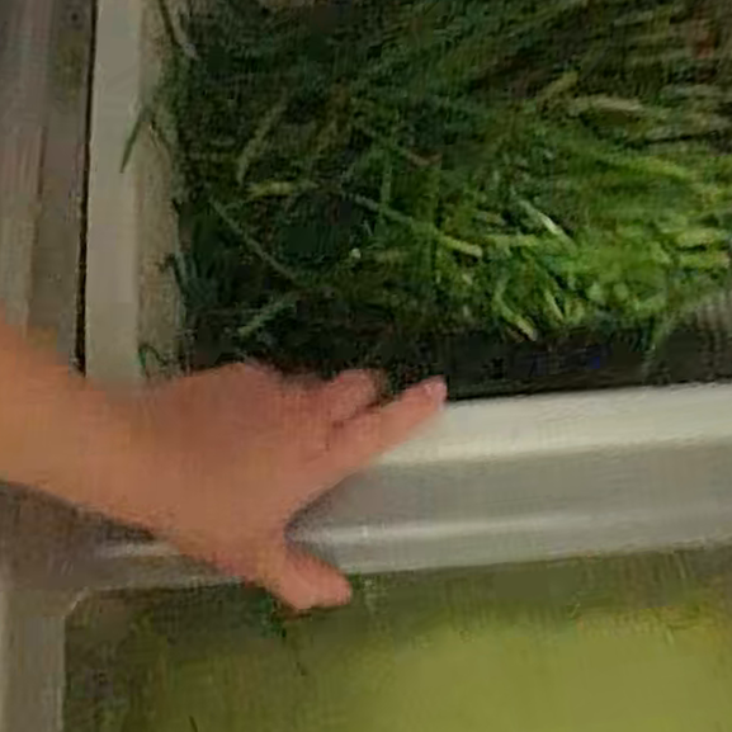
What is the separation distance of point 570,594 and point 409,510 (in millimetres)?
175

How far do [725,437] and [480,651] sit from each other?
21.8 centimetres

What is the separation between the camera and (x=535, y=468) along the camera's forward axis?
1.616 ft

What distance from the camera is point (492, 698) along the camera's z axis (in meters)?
0.605

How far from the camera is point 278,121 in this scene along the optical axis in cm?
72.3

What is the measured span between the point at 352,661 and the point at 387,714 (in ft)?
0.127

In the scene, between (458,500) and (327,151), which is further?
(327,151)

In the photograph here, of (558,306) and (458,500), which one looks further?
(558,306)

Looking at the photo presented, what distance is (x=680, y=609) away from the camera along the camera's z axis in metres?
0.594

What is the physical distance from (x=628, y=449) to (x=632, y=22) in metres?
0.346

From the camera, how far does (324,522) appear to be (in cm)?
48.0

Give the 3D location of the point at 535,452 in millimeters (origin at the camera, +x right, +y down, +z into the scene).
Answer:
(87, 44, 493)

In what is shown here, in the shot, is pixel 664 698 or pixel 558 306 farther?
pixel 558 306

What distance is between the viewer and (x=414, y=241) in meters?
0.687

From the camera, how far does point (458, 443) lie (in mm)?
490

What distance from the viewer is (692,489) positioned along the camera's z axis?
490mm

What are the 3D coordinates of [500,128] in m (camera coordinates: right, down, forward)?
(0.096, -0.170, 0.681)

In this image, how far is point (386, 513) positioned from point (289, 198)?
30.4cm

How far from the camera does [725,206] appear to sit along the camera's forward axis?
0.667 meters

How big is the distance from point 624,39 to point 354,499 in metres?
0.401

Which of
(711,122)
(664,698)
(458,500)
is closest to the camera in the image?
(458,500)

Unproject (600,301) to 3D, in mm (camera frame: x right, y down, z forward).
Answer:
(168, -46, 688)

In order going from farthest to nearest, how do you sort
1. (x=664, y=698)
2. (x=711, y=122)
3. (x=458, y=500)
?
1. (x=711, y=122)
2. (x=664, y=698)
3. (x=458, y=500)
